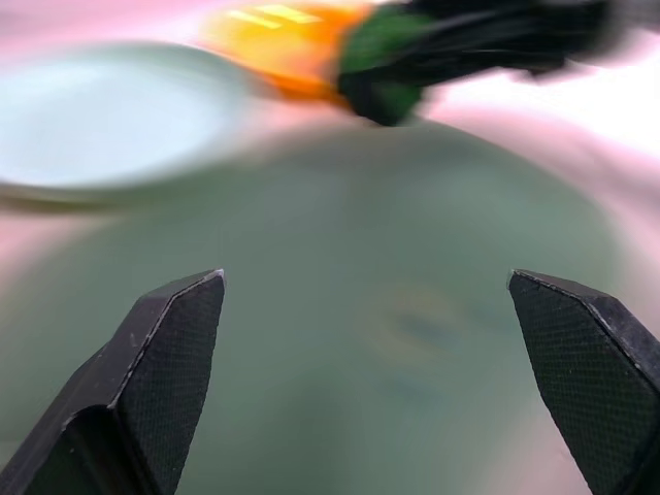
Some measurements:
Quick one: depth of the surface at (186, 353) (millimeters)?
77 mm
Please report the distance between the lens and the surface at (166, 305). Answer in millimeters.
72 mm
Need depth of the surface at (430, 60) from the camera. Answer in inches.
7.3 in
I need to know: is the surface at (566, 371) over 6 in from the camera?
no
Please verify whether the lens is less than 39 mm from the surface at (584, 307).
no
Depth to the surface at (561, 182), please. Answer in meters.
0.267 m
